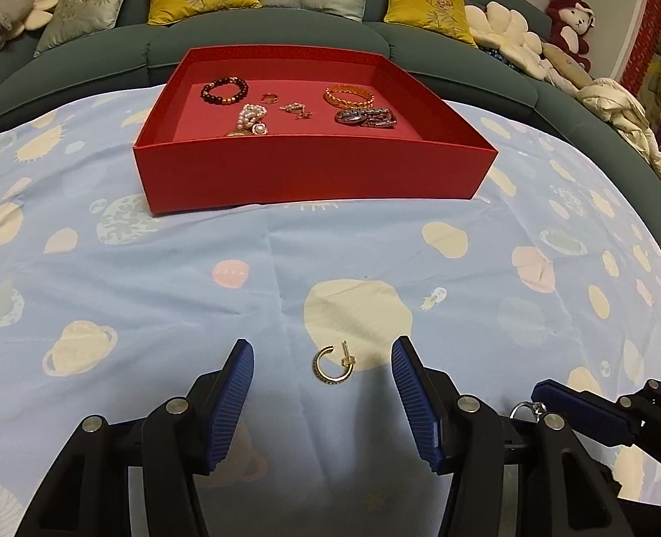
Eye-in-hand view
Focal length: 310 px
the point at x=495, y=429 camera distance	63 mm
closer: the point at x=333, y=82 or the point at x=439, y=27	the point at x=333, y=82
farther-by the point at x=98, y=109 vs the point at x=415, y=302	84 mm
